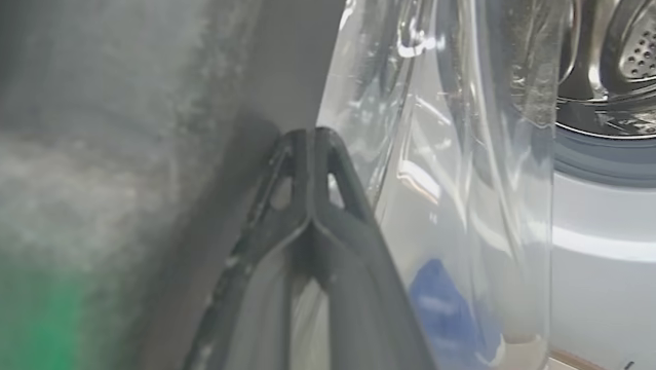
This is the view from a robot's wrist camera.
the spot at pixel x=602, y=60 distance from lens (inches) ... 32
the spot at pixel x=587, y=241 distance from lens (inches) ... 22
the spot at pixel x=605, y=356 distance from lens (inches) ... 25
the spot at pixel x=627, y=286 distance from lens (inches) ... 23
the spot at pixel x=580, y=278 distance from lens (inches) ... 23
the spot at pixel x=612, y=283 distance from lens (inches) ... 23
